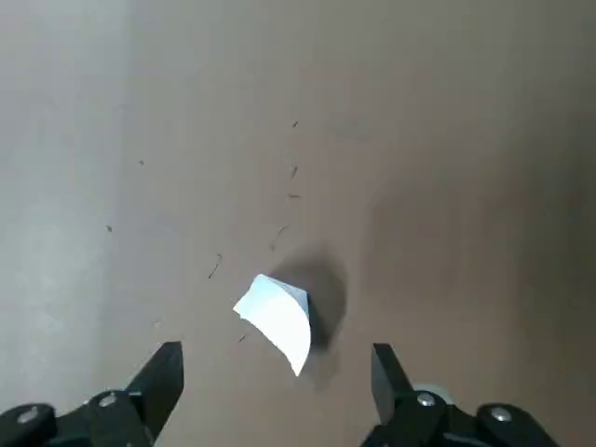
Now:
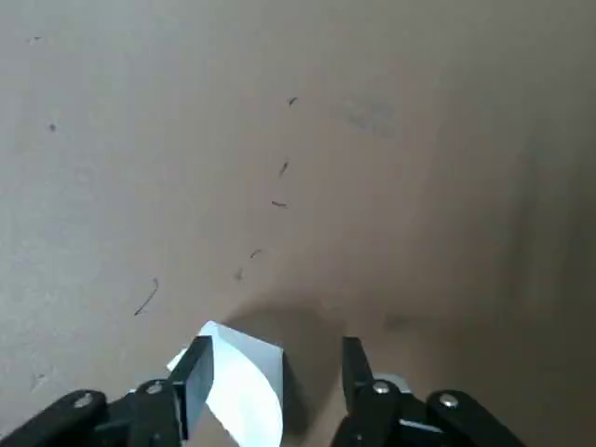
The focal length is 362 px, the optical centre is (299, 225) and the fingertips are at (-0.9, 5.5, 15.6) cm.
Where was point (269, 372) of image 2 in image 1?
[299, 301]
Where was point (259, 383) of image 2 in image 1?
[295, 310]
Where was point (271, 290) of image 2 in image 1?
[295, 252]
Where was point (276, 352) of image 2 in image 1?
[303, 294]
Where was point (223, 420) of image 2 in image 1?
[270, 335]
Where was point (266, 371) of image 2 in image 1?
[297, 301]
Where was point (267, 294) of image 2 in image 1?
[293, 256]
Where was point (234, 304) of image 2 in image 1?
[271, 264]
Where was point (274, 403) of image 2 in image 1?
[305, 324]
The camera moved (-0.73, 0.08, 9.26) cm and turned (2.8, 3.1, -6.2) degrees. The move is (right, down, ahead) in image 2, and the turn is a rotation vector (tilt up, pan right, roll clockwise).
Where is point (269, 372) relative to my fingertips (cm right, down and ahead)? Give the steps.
Match in image 1: (299, 301)
Lens distortion: small
Without the rotation = (299, 301) rotated by (-2.8, -3.1, 6.2) degrees = (270, 318)
Disparity in y = 318 − 372 = -54 px
Pixels from centre = 318 − 225 = 93 px
Depth = (focal length × move down − pixels from centre × move ahead) / disparity = (362 × 0.08 − 93 × 9.26) / (-54) = (28.96 − 861.18) / (-54) = -832.22 / (-54) = 15.4 cm
Right of the camera = (x − centre x) × depth / focal length = (269 − 299) × 15.4 / 362 = -1.3 cm
Down from the camera = (y − centre y) × depth / focal length = (372 − 225) × 15.4 / 362 = 6.3 cm
From the fingertips = (right, down, depth) − fingertips = (-1.3, 6.3, 15.4) − (-0.9, 5.5, 15.6) = (-0.4, 0.8, -0.2) cm
Between the fingers? yes
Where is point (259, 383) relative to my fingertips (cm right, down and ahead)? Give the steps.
Match in image 1: (295, 310)
Lens distortion: small
Without the rotation = (295, 310) rotated by (-2.8, -3.1, 6.2) degrees = (265, 327)
Disparity in y = 327 − 383 = -56 px
Pixels from centre = 327 − 225 = 102 px
Depth = (focal length × move down − pixels from centre × move ahead) / disparity = (362 × 0.08 − 102 × 9.26) / (-56) = (28.96 − 944.52) / (-56) = -915.56 / (-56) = 16.3 cm
Right of the camera = (x − centre x) × depth / focal length = (259 − 299) × 16.3 / 362 = -1.8 cm
Down from the camera = (y − centre y) × depth / focal length = (383 − 225) × 16.3 / 362 = 7.1 cm
From the fingertips = (right, down, depth) − fingertips = (-1.8, 7.1, 16.3) − (-0.9, 5.5, 15.6) = (-0.9, 1.6, 0.7) cm
Between the fingers? no
